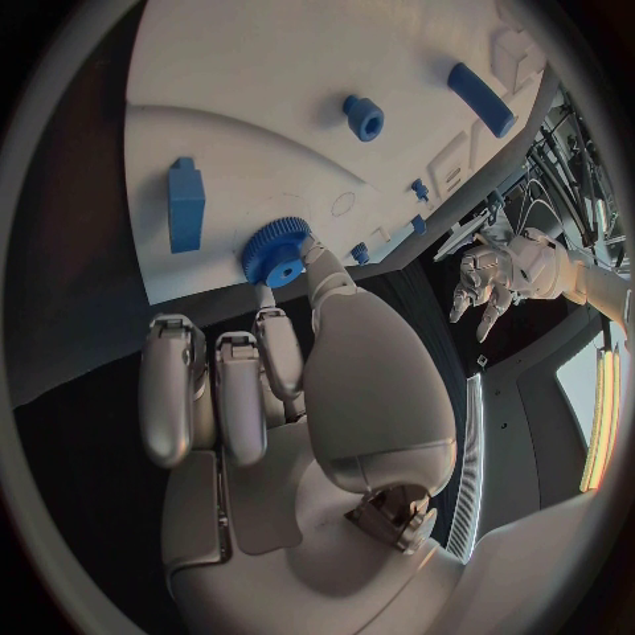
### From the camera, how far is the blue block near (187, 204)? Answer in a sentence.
That's 46 mm.

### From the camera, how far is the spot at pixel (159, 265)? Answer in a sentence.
That's 85 mm.

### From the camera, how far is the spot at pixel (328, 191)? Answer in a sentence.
That's 118 mm.

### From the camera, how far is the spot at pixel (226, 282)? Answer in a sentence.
That's 144 mm.

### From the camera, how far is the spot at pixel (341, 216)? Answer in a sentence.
That's 154 mm.

